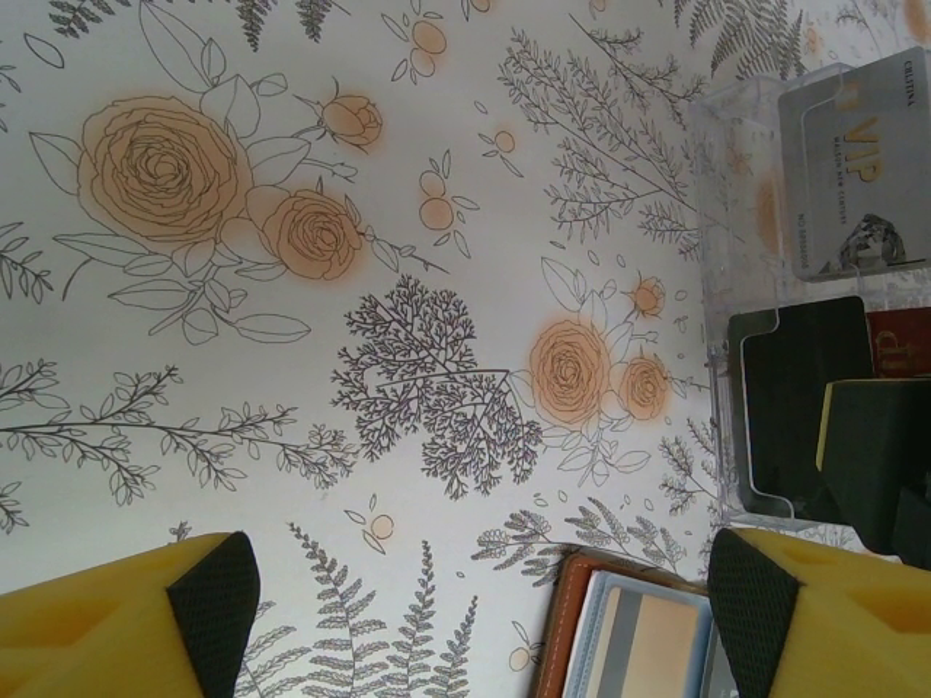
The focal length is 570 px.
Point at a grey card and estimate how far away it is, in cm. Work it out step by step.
Location: (854, 127)
Endpoints: (852, 70), (865, 273)
Size in pixels = √((865 - 852)² + (273 - 70)²) = 203 px
True size ≈ 8.6 cm
Distance = focal length · true size / size in pixels = 570 · 8.6 / 203 = 24.1 cm
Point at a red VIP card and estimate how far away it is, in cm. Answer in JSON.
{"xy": [899, 333], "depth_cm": 22.9}
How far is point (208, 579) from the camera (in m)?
0.079
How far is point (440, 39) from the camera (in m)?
0.195
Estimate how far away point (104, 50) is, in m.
0.142
